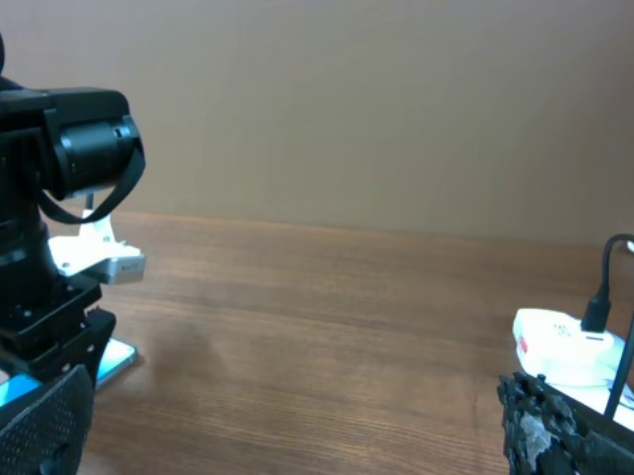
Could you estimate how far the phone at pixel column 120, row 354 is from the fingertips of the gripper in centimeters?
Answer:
32.3
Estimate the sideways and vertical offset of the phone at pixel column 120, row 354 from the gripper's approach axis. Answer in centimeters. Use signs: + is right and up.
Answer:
[-15.7, -17.6]
